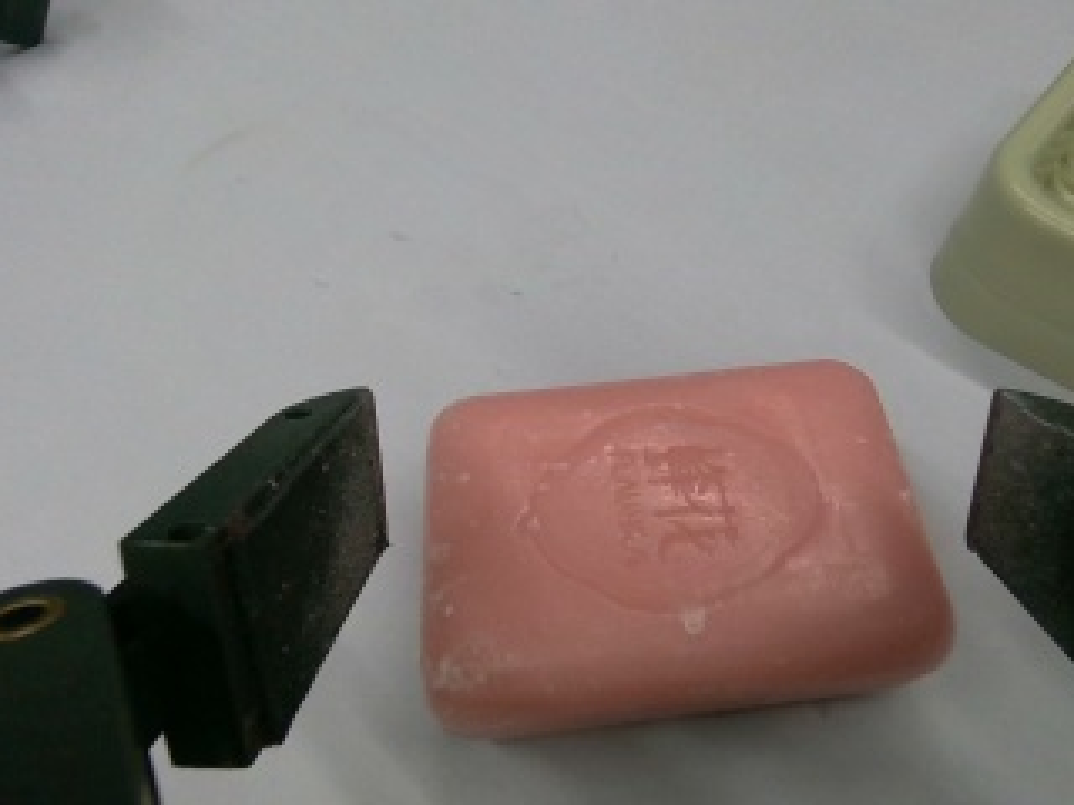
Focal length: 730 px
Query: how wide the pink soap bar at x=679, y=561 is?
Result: about 5.1 centimetres
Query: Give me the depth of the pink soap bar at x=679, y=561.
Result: about 10.6 centimetres
